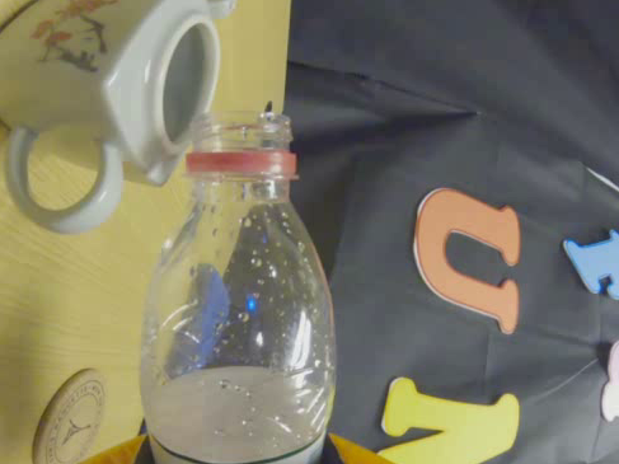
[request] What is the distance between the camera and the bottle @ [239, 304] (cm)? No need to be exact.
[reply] 10 centimeters
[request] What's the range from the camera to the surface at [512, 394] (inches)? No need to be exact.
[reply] 27 inches
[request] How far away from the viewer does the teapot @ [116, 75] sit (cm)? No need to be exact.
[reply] 8 centimeters
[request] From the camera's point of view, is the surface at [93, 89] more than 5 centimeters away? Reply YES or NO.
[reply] YES
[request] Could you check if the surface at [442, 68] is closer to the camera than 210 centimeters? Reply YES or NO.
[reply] YES
